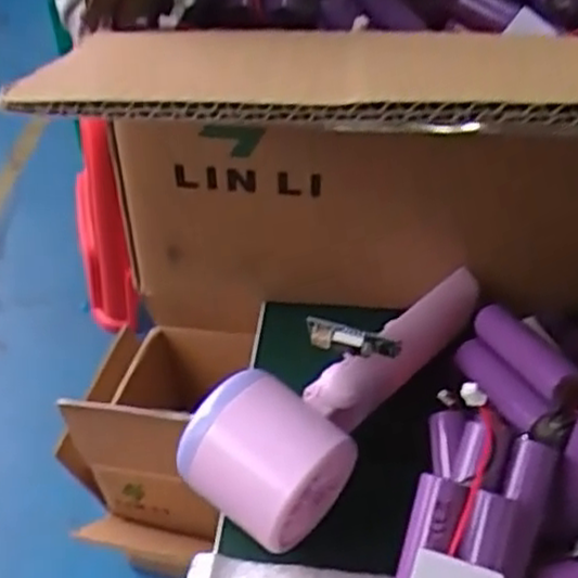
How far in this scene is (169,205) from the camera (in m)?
0.388

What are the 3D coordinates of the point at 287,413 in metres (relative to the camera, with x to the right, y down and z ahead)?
(0.000, 0.052, 0.334)

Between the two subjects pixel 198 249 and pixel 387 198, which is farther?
pixel 198 249

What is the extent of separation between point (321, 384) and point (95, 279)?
1005 millimetres

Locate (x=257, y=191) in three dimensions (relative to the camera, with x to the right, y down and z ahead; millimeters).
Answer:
(-15, -46, 374)

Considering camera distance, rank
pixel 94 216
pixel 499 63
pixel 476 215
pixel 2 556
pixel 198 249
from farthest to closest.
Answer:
pixel 94 216 → pixel 2 556 → pixel 198 249 → pixel 476 215 → pixel 499 63

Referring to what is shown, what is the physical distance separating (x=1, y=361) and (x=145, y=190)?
1013 millimetres

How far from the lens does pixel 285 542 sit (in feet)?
1.042

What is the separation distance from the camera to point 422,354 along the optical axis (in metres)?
0.393

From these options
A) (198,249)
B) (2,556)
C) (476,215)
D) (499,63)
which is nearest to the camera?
(499,63)

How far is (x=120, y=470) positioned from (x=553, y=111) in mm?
754

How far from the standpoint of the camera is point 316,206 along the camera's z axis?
0.378 metres

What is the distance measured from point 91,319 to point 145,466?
0.555 meters

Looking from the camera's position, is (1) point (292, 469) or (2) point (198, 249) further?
(2) point (198, 249)

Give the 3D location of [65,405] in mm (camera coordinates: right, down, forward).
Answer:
(-232, 121, 834)

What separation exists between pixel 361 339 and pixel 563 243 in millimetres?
115

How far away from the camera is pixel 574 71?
30.7cm

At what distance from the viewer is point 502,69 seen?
0.313 metres

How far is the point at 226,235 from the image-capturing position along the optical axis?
1.321 feet

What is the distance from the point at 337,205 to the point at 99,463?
1.997 ft

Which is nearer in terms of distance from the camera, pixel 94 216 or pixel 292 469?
pixel 292 469

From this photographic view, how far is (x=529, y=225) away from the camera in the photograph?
36.5 cm

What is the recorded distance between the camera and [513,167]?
337 mm
